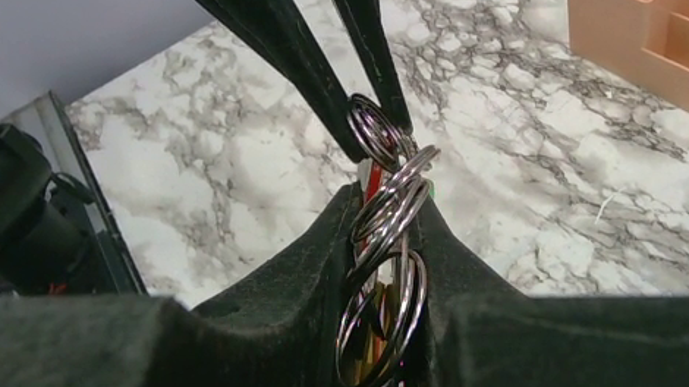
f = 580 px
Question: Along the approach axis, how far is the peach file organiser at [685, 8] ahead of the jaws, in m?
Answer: 0.286 m or so.

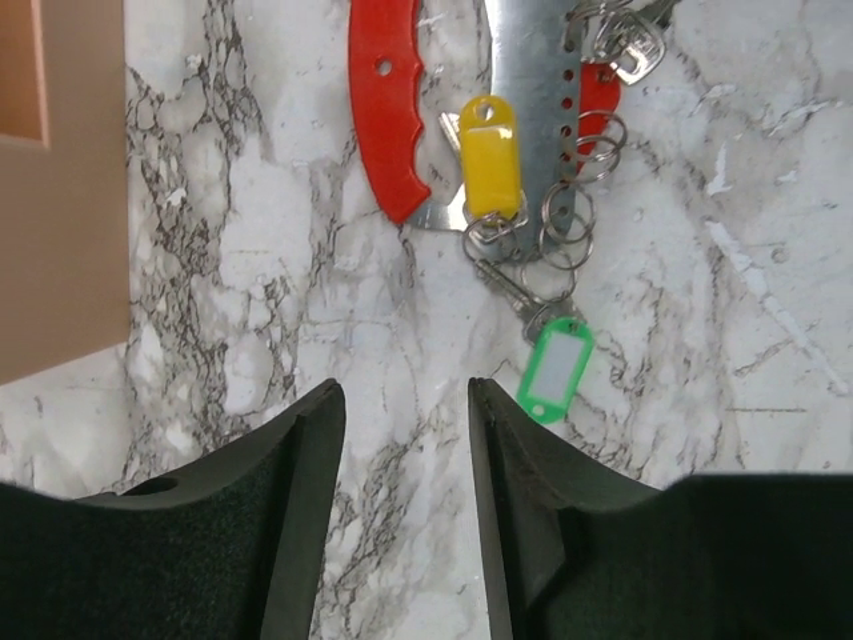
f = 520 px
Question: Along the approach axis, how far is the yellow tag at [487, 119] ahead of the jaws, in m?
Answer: 0.107 m or so.

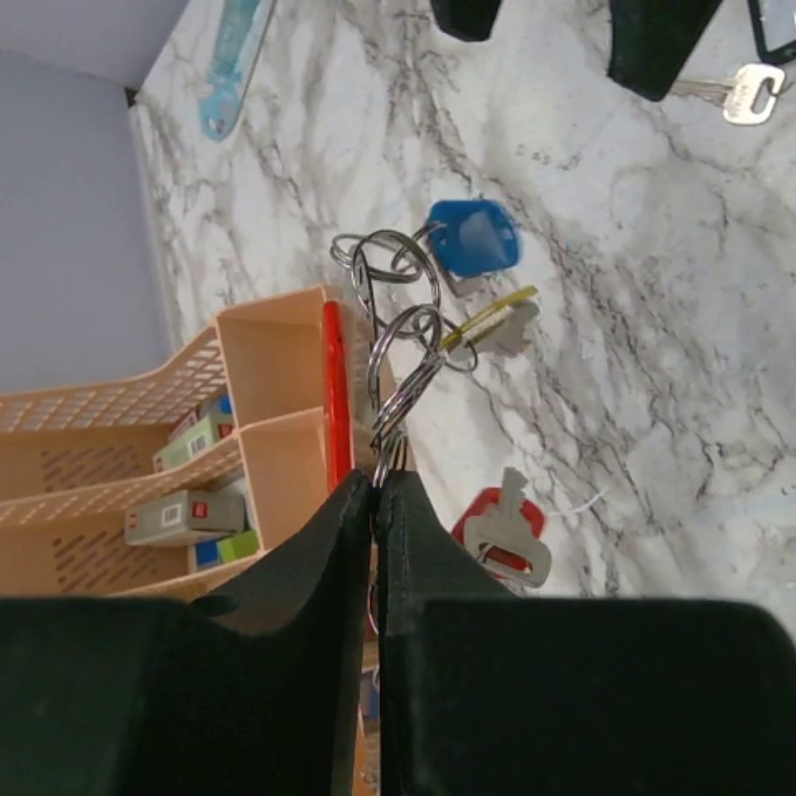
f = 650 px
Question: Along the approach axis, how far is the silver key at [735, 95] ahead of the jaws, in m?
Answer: 0.203 m or so.

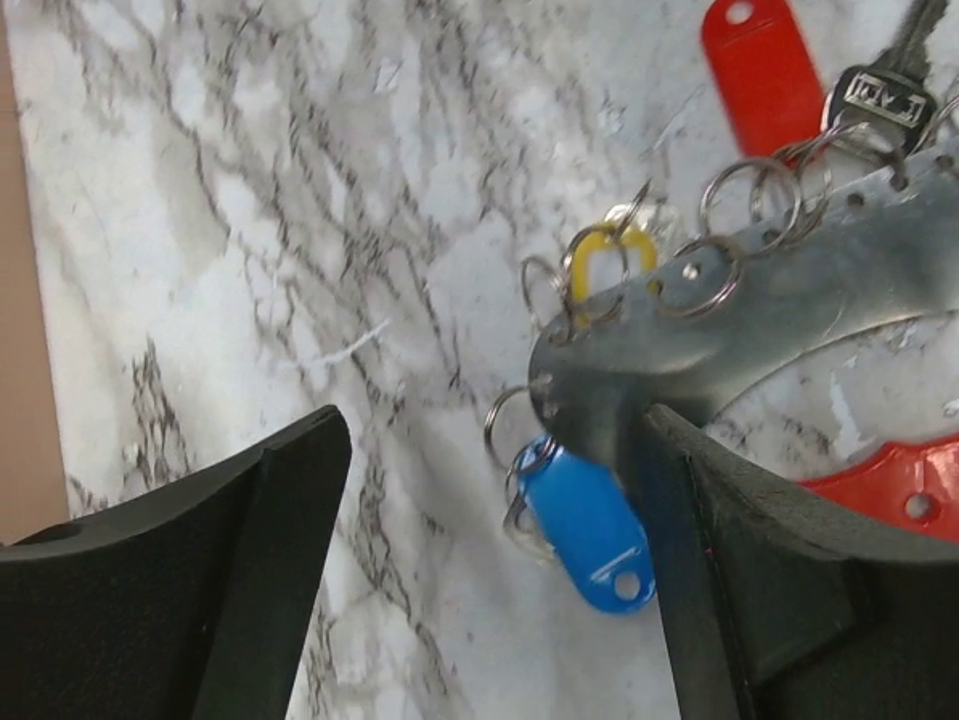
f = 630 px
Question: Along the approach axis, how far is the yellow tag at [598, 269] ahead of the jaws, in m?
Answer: 0.039 m or so.

